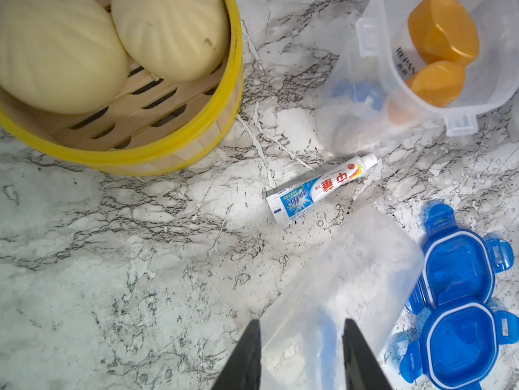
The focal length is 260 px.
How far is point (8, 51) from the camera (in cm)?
14.8
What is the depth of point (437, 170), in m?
0.27
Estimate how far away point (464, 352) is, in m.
0.25
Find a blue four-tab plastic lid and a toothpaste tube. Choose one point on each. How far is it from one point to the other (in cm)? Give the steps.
Blue four-tab plastic lid: at (465, 259), depth ≈ 26.3 cm
Toothpaste tube: at (292, 202), depth ≈ 22.9 cm
Difference in the image plane ≈ 18.0 cm
Depth difference = 26.3 - 22.9 = 3.4 cm
Straight-line distance = sqrt(difference in the image plane^2 + depth difference^2) = sqrt(18.0^2 + 3.4^2) = 18.3 cm
